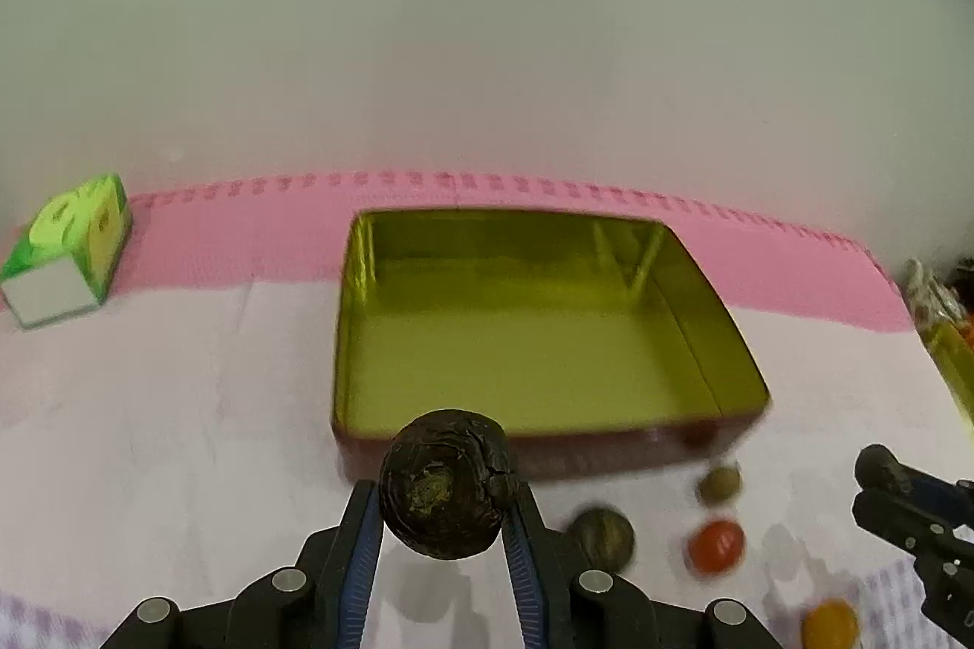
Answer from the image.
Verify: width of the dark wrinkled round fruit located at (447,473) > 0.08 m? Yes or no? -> No
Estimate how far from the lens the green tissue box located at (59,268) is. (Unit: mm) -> Around 256 mm
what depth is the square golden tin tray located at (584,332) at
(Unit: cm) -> Around 30.0 cm
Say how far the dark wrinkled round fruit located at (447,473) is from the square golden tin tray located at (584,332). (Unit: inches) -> Around 8.7 in
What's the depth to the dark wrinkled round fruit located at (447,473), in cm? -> Around 10.9 cm
